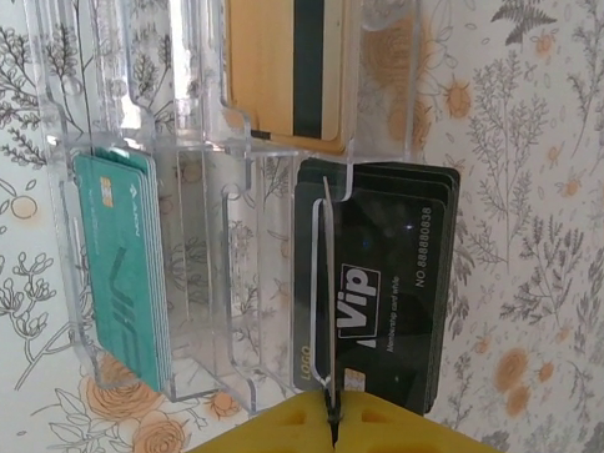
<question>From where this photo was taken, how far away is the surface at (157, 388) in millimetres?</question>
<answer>Estimated at 187 millimeters.</answer>
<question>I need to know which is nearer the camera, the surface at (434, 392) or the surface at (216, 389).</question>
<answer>The surface at (434, 392) is nearer the lens.</answer>
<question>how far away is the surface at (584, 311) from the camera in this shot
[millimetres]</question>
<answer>It's 431 millimeters away.</answer>
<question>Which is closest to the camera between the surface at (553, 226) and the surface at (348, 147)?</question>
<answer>the surface at (348, 147)</answer>
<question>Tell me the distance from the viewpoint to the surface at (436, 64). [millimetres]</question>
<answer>The camera is 276 millimeters from the surface at (436, 64).</answer>
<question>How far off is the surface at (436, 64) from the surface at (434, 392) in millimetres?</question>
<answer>~188 millimeters</answer>
